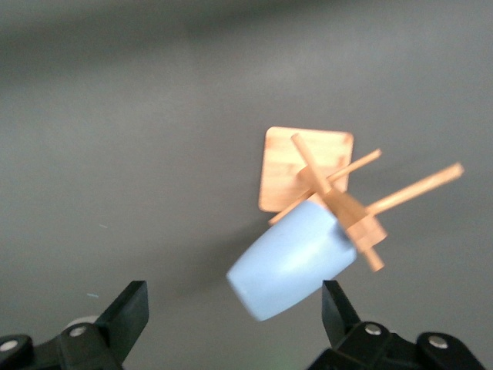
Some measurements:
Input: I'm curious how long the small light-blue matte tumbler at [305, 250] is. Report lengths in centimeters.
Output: Roughly 11.2 centimeters
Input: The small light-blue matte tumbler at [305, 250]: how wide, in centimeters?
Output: Roughly 7.1 centimeters
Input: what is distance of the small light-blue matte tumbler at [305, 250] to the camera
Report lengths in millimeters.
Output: Roughly 266 millimeters
